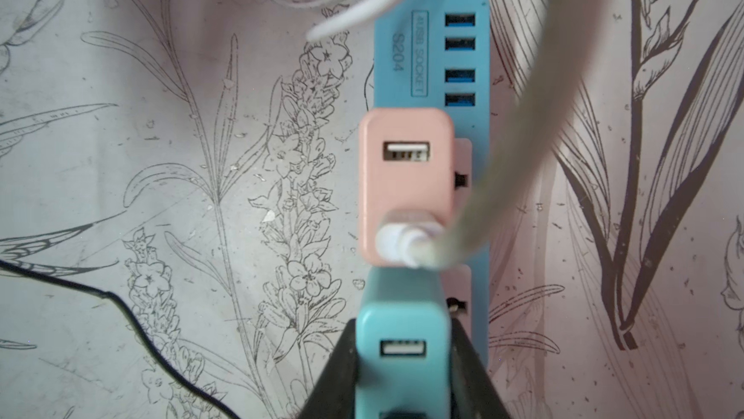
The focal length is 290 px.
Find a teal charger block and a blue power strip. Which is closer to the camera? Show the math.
Teal charger block: pixel (402, 383), depth ≈ 7.3 cm
Blue power strip: pixel (433, 41), depth ≈ 11.9 cm
Depths: 7.3 < 11.9
Closer to the camera: teal charger block
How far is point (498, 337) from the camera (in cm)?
15.1
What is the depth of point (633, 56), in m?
0.149
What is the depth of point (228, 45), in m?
0.153
